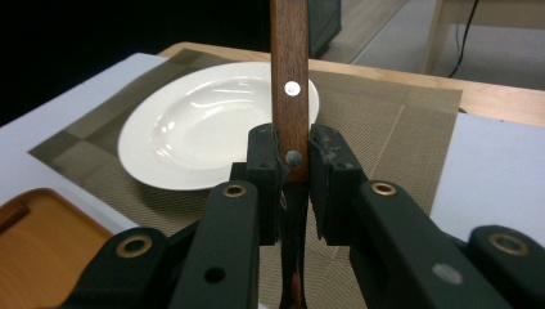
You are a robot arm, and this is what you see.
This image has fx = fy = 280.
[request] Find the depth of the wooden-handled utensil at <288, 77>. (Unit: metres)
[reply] 0.097 m
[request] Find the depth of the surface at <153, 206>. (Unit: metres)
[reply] 0.264 m
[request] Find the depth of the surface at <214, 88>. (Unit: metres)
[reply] 0.358 m
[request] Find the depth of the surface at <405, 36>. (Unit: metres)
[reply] 1.878 m
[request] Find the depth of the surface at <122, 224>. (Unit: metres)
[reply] 0.253 m
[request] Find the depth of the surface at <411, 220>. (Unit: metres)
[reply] 0.061 m
